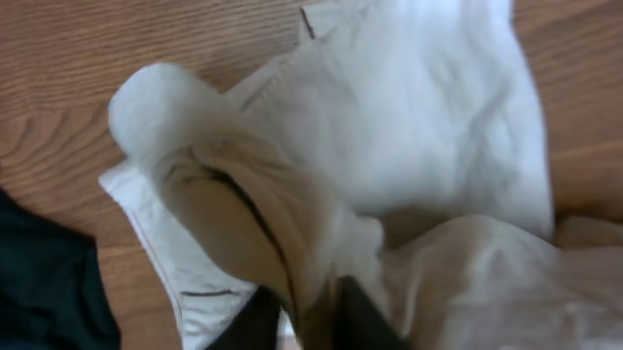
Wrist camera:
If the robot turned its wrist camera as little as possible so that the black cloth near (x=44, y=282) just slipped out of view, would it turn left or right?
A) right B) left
A) right
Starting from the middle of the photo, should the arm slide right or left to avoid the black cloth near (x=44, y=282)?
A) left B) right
B) right
